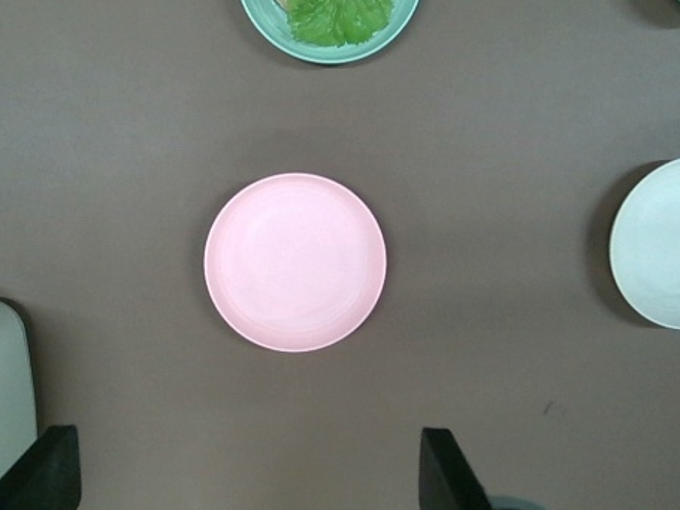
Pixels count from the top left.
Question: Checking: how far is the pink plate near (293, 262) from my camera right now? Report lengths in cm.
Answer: I'd say 64.9 cm.

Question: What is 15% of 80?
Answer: 15% of 80 is 12.

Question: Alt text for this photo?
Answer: Overhead view of an empty pink plate on a grey-brown surface, with other tableware partly visible at the edges.

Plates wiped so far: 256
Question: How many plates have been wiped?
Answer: 256 plates have been wiped so far.

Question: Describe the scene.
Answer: A wrist or gripper camera looks down on a plain grey-brown surface with an empty pink plate near the middle. A teal dish holding something green and leafy is cut off at the top, and a pale round plate is cut off at the right. Dark gripper fingers show along the bottom, with part of a pale, rounded-corner object at the left.

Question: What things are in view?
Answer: A pink plate, a pale round plate, a teal dish with a green leafy item, a partly seen pale object at the left, a sliver of something at the bottom edge, and two dark gripper fingers.

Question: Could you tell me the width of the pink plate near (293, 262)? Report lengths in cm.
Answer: 20.0 cm

